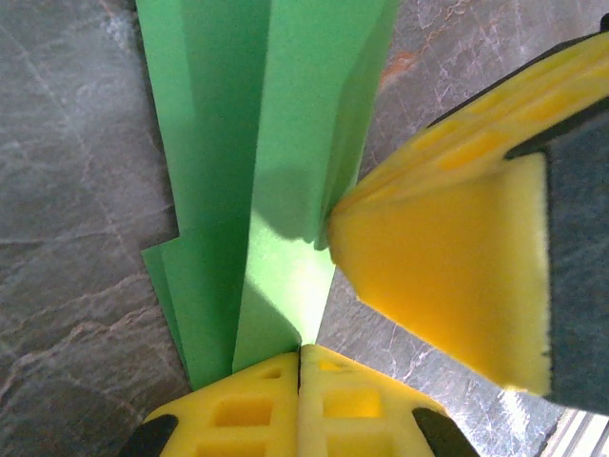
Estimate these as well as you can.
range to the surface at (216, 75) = 3 inches
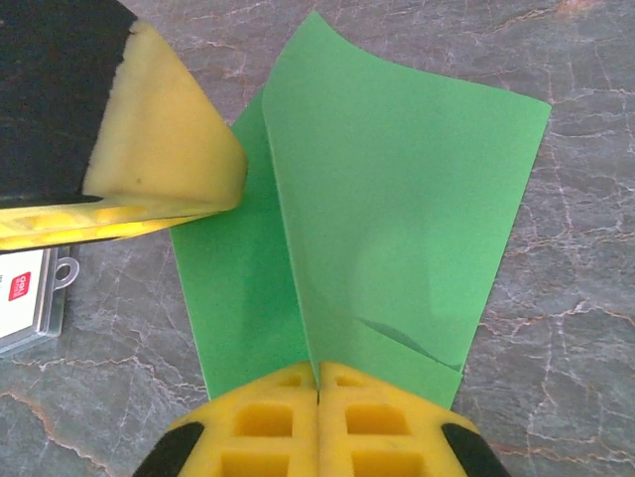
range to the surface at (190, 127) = 3 inches
